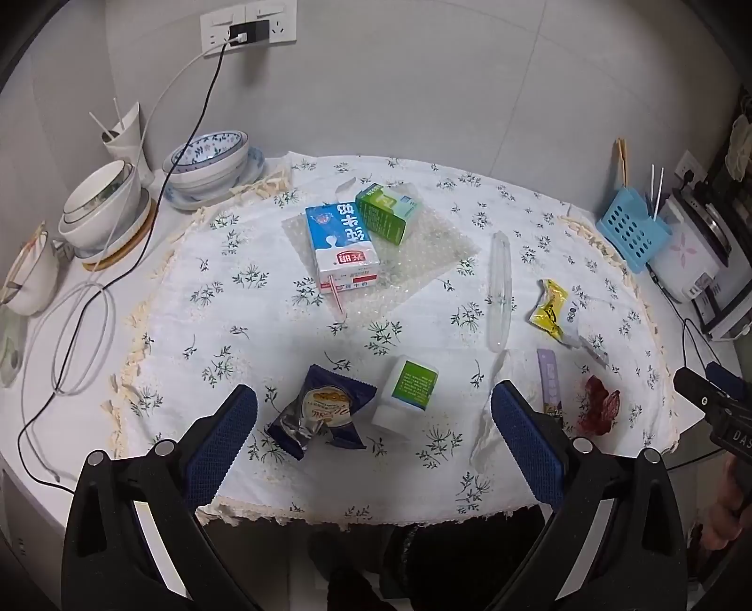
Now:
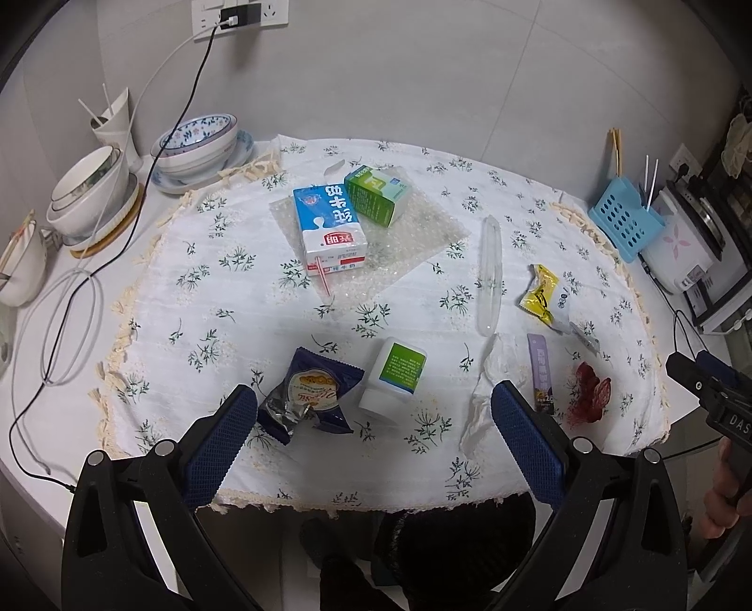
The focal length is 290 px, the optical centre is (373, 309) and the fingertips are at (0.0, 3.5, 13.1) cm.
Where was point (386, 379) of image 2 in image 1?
[398, 396]
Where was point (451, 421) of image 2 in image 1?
[462, 436]
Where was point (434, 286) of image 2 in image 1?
[444, 303]
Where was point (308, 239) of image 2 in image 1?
[321, 258]
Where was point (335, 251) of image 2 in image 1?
[348, 269]
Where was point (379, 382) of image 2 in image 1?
[391, 399]
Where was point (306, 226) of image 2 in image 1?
[319, 245]
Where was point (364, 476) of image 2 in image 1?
[376, 491]
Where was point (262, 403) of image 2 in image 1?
[276, 418]
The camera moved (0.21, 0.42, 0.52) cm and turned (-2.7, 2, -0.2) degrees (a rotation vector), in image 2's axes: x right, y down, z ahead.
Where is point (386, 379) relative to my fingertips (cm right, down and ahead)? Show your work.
Same point in image 1: (398, 396)
Lens distortion: small
Corrected for the turn = (398, 396) rotated by (2.7, -2, 0.2) degrees = (387, 381)
Disparity in y = 381 - 379 = 2 px, too small to triangulate
Depth by eye ~ 23.1 cm
Right of the camera = (x - centre x) * depth / focal length = (386 - 373) * 23.1 / 290 = 1.0 cm
Down from the camera = (y - centre y) * depth / focal length = (379 - 309) * 23.1 / 290 = 5.6 cm
From the fingertips = (right, down, depth) - fingertips = (1.0, 5.6, 23.1) - (0.0, 3.5, 13.1) = (1.0, 2.1, 10.0) cm
Would the fingertips close on that exact spot? no
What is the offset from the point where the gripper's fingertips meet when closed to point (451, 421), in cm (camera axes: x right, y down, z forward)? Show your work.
Same point in image 1: (462, 436)
Lens distortion: too large to triangulate
Depth by eye ~ 25.8 cm
Right of the camera ~ 7.5 cm
Down from the camera ~ 10.8 cm
From the fingertips = (right, down, depth) - fingertips = (7.5, 10.8, 25.8) - (0.0, 3.5, 13.1) = (7.5, 7.3, 12.7) cm
Would the fingertips close on that exact spot? no
